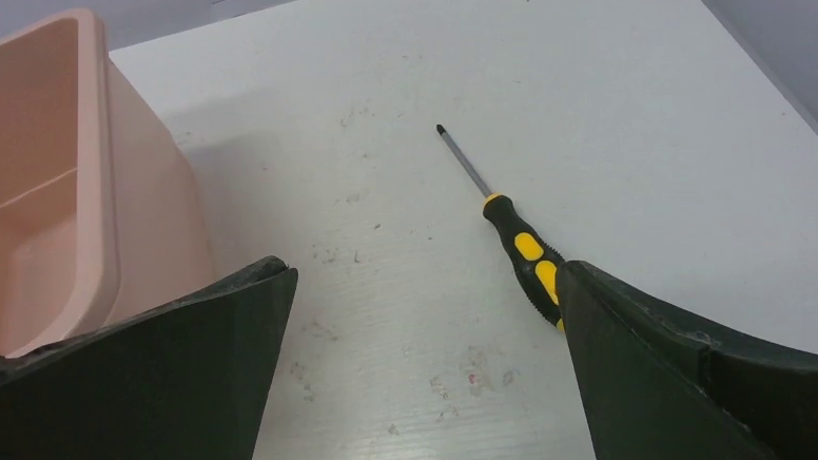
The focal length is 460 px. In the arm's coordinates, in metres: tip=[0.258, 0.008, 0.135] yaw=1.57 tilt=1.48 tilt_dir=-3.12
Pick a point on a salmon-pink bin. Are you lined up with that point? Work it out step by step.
Salmon-pink bin: at (98, 241)
Spot straight below the gripper: (477, 380)
Offset right in the image ≈ -0.134 m
Offset up in the image ≈ 0.026 m
Image right, in the arm's axes = (cos(yaw), sin(yaw)) = (cos(1.57), sin(1.57)) = (0.001, 1.000)
Image up, in the arm's axes = (-sin(yaw), cos(yaw)) = (-1.000, 0.001)
Move = offset right × image right + offset up × image up = -0.134 × (0.001, 1.000) + 0.026 × (-1.000, 0.001) = (-0.026, -0.134) m
Target = tip + move = (0.258, 0.008) + (-0.026, -0.134) = (0.232, -0.126) m
Distance to move = √((-0.026)² + (-0.134)²) = 0.136 m
Lined up (within 0.02 m)? 0.136 ≥ 0.02, so no
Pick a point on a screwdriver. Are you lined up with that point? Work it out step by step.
Screwdriver: at (536, 260)
Spot straight below the gripper: (477, 380)
Offset right in the image ≈ 0.041 m
Offset up in the image ≈ 0.059 m
Image right, in the arm's axes = (cos(yaw), sin(yaw)) = (cos(1.57), sin(1.57)) = (0.001, 1.000)
Image up, in the arm's axes = (-sin(yaw), cos(yaw)) = (-1.000, 0.001)
Move = offset right × image right + offset up × image up = 0.041 × (0.001, 1.000) + 0.059 × (-1.000, 0.001) = (-0.059, 0.041) m
Target = tip + move = (0.258, 0.008) + (-0.059, 0.041) = (0.199, 0.049) m
Distance to move = √((-0.059)² + 0.041²) = 0.072 m
Lined up (within 0.02 m)? 0.072 ≥ 0.02, so no
